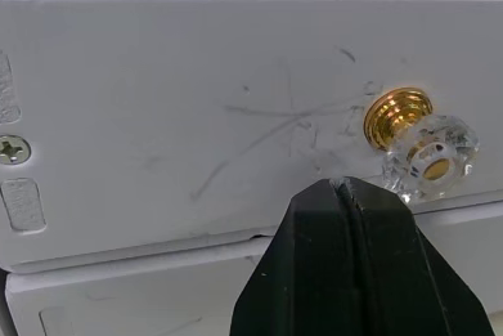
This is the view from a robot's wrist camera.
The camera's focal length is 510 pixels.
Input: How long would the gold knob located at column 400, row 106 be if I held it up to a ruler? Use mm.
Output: 14
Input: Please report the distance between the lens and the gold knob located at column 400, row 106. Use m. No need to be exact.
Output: 0.10
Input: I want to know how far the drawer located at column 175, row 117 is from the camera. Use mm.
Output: 86
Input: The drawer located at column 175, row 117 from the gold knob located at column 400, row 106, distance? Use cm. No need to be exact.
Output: 4
